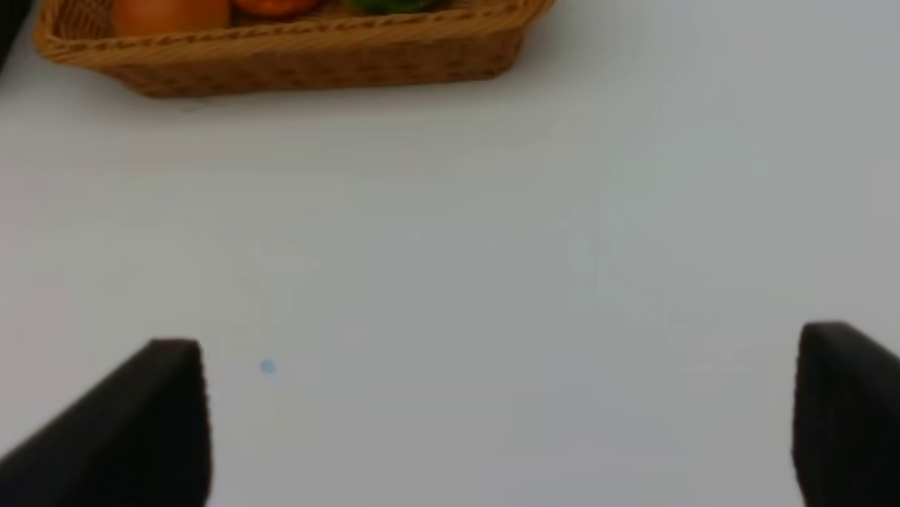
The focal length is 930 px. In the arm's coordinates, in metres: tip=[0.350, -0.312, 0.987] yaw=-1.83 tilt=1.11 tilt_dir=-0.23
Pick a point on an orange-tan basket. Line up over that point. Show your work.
Orange-tan basket: at (299, 56)
Going straight down, the gripper lands: below the image
Error right in the image ≈ -0.110 m
Error up in the image ≈ 0.317 m
Image right, in the arm's axes = (cos(yaw), sin(yaw)) = (cos(-1.83), sin(-1.83)) = (-0.256, -0.967)
Image up, in the arm's axes = (-sin(yaw), cos(yaw)) = (0.967, -0.256)
Move = error right × image right + error up × image up = -0.110 × (-0.256, -0.967) + 0.317 × (0.967, -0.256) = (0.335, 0.025) m
Target = tip + move = (0.350, -0.312) + (0.335, 0.025) = (0.685, -0.287) m
Distance to move = √(0.335² + 0.025²) = 0.336 m
Lined up to begin with (within 0.02 m)? 0.336 ≥ 0.02, so no
